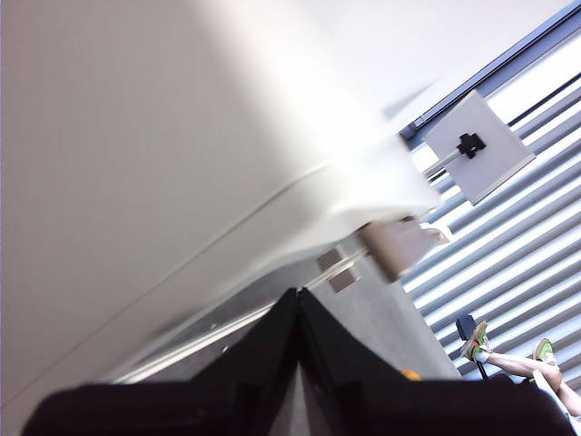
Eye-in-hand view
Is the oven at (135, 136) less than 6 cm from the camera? No.
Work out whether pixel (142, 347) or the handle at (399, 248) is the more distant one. handle at (399, 248)
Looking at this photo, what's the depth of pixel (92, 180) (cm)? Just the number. 13.3
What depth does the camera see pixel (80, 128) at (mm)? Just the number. 134
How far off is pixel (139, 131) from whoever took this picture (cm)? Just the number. 12.6
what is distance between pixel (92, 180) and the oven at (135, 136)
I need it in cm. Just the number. 2.2
